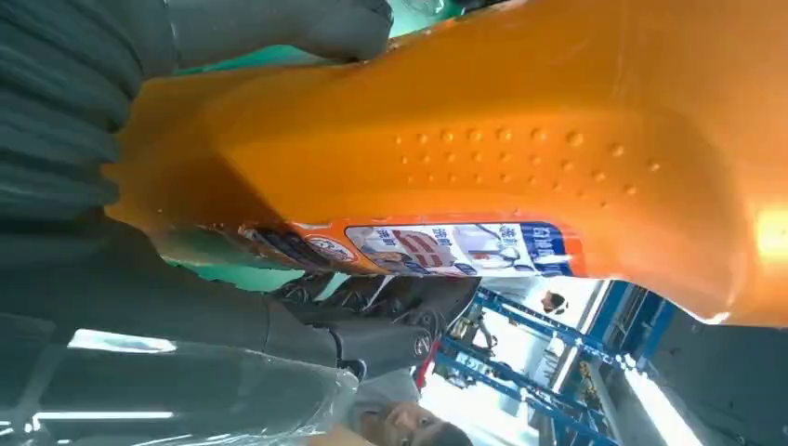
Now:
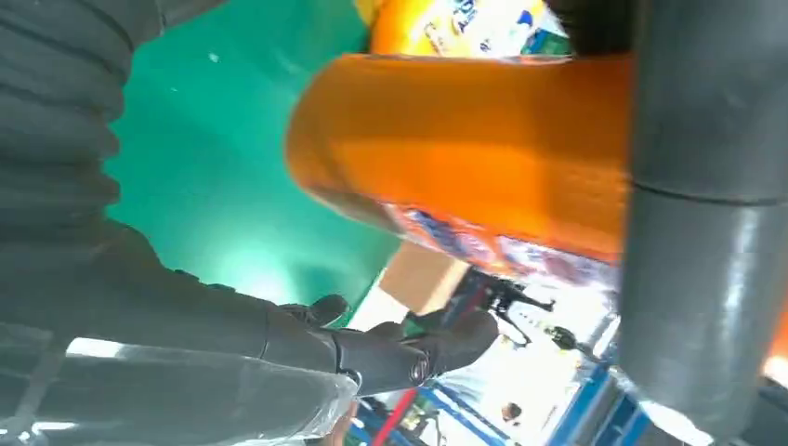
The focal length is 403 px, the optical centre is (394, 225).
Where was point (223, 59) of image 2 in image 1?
out of view
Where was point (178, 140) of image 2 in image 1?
out of view
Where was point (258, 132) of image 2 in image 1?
out of view
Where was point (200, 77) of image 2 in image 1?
out of view
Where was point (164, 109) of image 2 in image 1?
out of view
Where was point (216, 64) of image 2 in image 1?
out of view
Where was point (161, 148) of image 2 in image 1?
out of view
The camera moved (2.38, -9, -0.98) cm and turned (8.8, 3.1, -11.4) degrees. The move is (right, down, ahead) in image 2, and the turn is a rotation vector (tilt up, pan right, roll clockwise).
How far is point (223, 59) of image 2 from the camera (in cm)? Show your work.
In image 1: out of view, so can't triangulate
Depth: about 29.3 cm
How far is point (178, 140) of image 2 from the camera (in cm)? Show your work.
In image 1: out of view, so can't triangulate
Depth: about 29.7 cm
